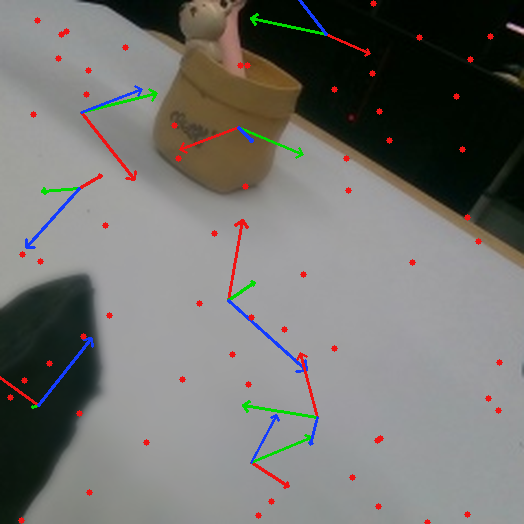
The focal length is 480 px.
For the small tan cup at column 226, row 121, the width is 3.1 inches.
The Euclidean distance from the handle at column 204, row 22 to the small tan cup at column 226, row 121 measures 2.3 inches.
